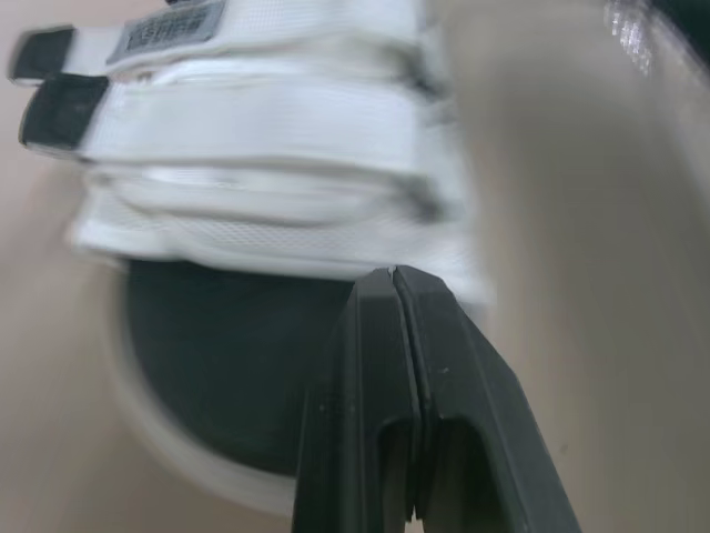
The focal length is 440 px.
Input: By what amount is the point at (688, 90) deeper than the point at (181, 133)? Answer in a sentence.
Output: Depth difference is 12.4 cm.
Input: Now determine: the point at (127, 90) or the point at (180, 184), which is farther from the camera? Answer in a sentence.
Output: The point at (127, 90), it's more distant.
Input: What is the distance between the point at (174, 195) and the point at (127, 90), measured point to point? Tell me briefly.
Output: About 4.7 cm apart.
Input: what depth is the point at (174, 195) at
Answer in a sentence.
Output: That's 10.8 cm.
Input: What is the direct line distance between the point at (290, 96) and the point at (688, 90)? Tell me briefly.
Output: Estimated: 24.4 cm.
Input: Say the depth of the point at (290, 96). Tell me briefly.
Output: Approximately 11.0 cm.
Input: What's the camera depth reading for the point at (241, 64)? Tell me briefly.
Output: Somewhere near 11.9 cm.
